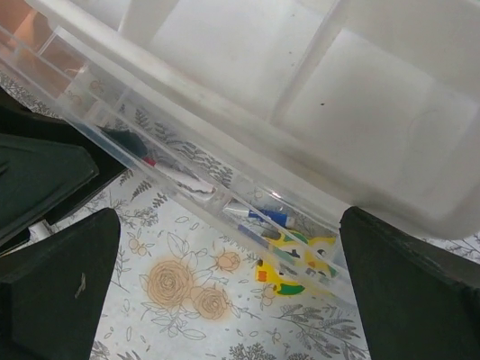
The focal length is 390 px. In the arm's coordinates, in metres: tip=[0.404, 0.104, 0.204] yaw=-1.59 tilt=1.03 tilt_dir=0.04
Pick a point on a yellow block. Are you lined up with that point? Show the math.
Yellow block: at (278, 280)
Spot straight below the gripper: (253, 222)
Error right in the image: about 0.021 m
Error up in the image: about -0.050 m
Image right, in the arm's axes = (cos(yaw), sin(yaw)) = (cos(-1.59), sin(-1.59)) = (-0.019, -1.000)
Image up, in the arm's axes = (-sin(yaw), cos(yaw)) = (1.000, -0.019)
Move = error right * image right + error up * image up = 0.021 * (-0.019, -1.000) + (-0.050) * (1.000, -0.019) = (-0.050, -0.020) m
Target = tip + move = (0.404, 0.104) + (-0.050, -0.020) = (0.354, 0.084) m
Distance to move = sqrt((-0.050)^2 + (-0.020)^2) = 0.054 m
Lined up (within 0.02 m)? 0.054 >= 0.02, so no
